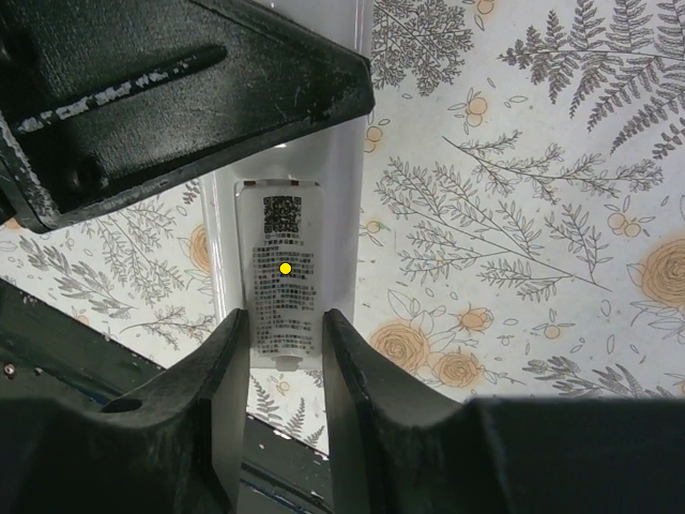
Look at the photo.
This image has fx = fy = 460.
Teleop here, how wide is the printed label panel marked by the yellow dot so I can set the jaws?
2.3 centimetres
